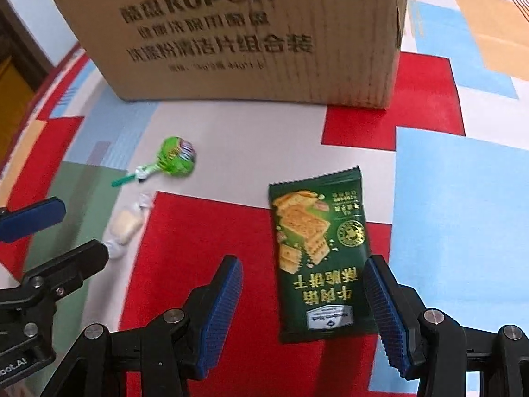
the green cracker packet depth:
13.9 cm
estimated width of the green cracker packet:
4.6 cm
